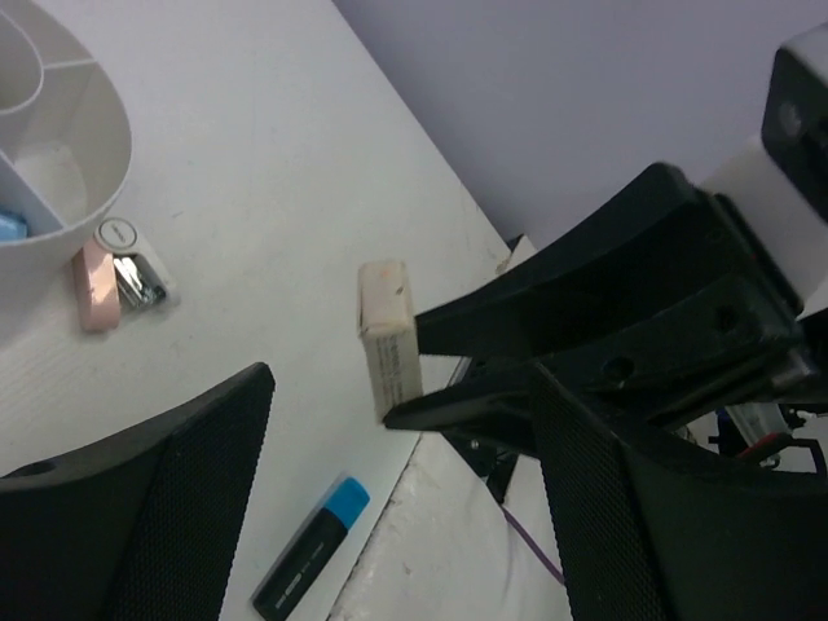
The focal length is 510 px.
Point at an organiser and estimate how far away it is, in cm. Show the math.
Location: (65, 123)
Edge pixels: (65, 29), (65, 263)
Apparent span = 263 - 29 = 234 px
Physical span ≈ 11.8 cm
Depth = focal length × physical span / apparent span = 510 × 11.8 / 234 = 25.7 cm
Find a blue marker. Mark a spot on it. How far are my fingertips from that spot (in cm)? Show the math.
Where the fingertips would meet: pixel (394, 397), depth ≈ 14.8 cm
Blue marker: pixel (308, 555), depth ≈ 33.0 cm
Forward = object depth - fingertip depth = 33.0 - 14.8 = 18.2 cm
Right of the fingertips ≈ -6.7 cm
Down from the fingertips ≈ 13.5 cm
Straight-line distance = √(forward² + right² + down²) = √(18.2² + (-6.7)² + 13.5²) = 23.6 cm
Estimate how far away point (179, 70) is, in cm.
41.7
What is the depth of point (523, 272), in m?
0.185
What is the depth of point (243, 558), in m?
0.314
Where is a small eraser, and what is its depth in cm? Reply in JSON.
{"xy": [386, 307], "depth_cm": 16.0}
